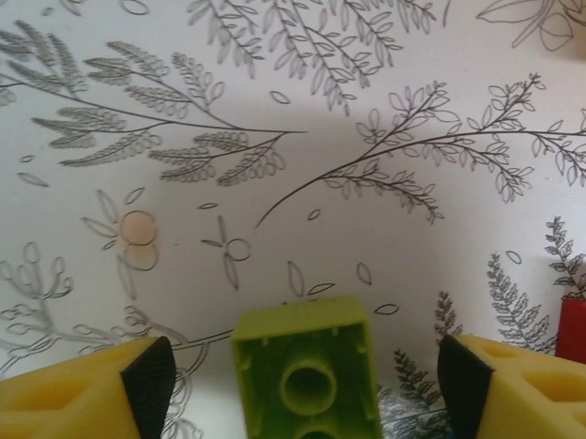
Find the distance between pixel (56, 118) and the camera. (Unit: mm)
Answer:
104
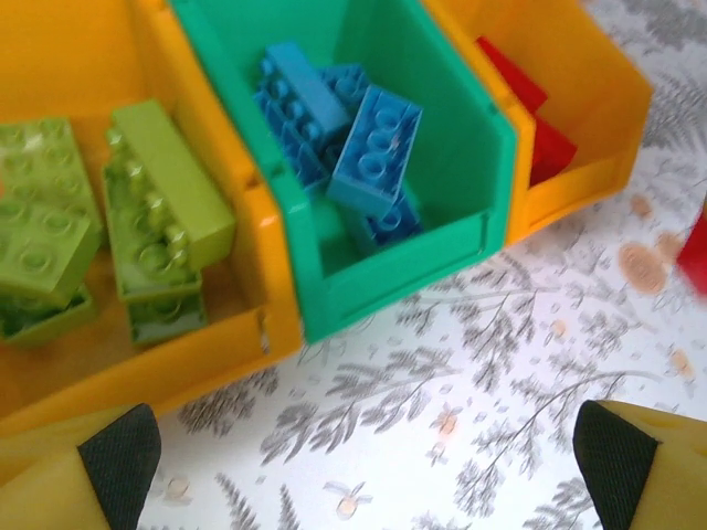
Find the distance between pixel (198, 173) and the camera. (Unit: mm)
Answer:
166
